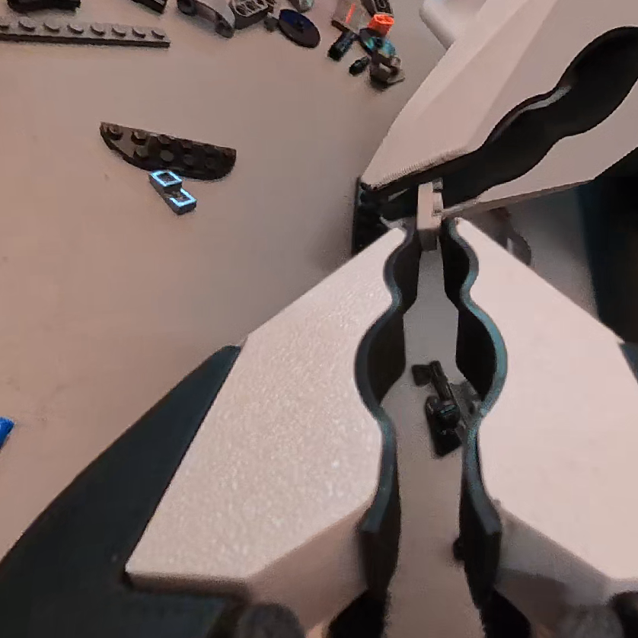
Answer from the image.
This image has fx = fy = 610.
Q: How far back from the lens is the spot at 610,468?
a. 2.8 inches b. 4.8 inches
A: a
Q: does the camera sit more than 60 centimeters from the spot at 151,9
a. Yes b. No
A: b
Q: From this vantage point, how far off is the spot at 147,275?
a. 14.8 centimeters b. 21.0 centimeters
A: b
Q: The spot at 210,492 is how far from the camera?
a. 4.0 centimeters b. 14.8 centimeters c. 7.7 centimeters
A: c
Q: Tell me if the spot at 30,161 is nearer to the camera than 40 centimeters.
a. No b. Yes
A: b
